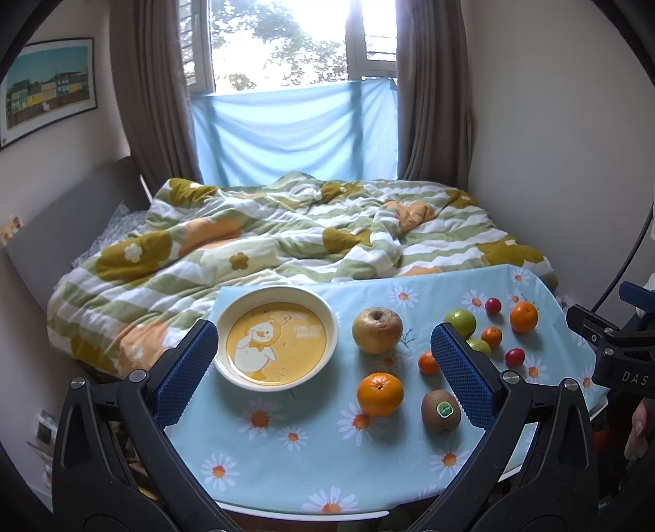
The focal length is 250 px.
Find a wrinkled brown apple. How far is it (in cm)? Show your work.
Position in the image: (377, 330)
Endpoints: (351, 331), (403, 331)
Size in the image = 403 − 351 = 52 px
True size ≈ 7.2 cm
Distance = focal length × true size ÷ size in the image = 250 × 7.2 ÷ 52 = 34.6 cm
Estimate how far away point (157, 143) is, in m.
1.164
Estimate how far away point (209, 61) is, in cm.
111.7
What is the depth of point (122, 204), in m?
1.090
